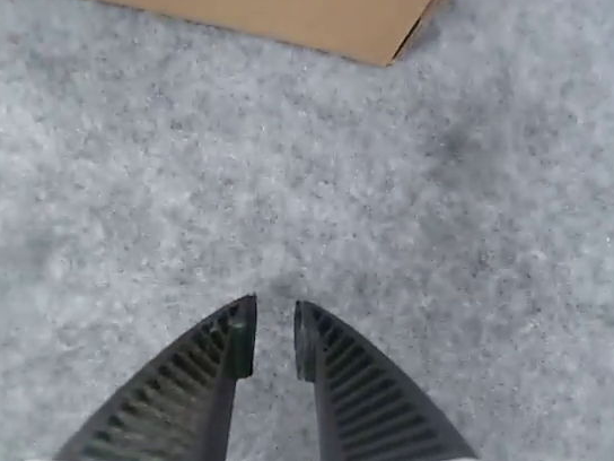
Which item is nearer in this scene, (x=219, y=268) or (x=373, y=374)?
(x=373, y=374)

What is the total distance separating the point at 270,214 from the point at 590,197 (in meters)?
0.110

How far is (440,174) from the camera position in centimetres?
16.5

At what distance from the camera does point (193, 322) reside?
0.145 m

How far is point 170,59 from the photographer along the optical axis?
0.523 ft

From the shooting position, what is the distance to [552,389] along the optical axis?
0.518 ft

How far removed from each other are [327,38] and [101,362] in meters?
0.114

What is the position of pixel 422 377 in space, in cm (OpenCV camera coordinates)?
(3.5, 4.4, 15.2)

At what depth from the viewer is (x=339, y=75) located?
0.548ft

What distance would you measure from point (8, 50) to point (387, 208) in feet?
0.402

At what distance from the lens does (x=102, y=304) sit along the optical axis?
0.466 feet

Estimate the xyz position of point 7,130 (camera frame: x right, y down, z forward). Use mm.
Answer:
(-85, -28, 147)

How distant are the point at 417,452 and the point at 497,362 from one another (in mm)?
83

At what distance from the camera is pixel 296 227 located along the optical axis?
155 millimetres

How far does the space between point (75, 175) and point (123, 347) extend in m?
0.051

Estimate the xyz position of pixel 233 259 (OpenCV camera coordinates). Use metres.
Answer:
(-0.022, 0.008, 0.150)

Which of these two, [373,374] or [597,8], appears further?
[597,8]

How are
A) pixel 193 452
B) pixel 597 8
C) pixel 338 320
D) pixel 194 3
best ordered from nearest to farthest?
pixel 193 452
pixel 338 320
pixel 194 3
pixel 597 8

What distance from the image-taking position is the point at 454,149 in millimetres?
168

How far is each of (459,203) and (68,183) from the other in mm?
119

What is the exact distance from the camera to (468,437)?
0.151 m

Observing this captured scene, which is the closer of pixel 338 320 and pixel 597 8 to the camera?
pixel 338 320

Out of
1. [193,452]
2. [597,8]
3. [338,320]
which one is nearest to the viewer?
[193,452]
